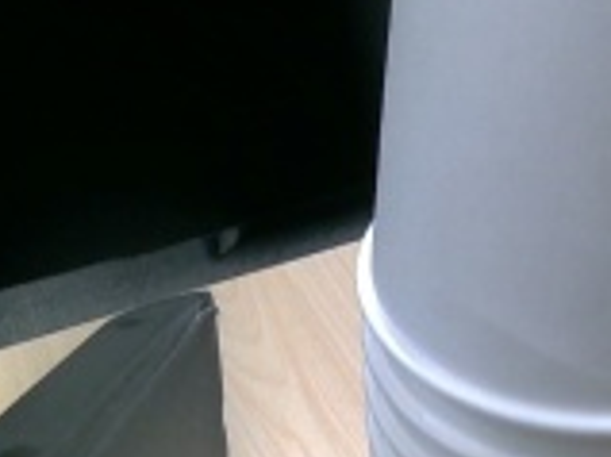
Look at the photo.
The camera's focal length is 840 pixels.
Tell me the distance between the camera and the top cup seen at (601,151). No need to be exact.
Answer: roughly 109 millimeters
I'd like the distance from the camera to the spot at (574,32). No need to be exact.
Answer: roughly 104 millimeters
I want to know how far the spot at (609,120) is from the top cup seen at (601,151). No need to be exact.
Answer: roughly 4 millimeters
